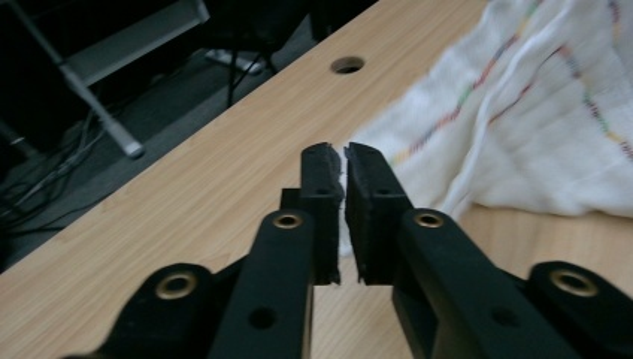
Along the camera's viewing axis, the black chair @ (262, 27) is 116.6 cm out.
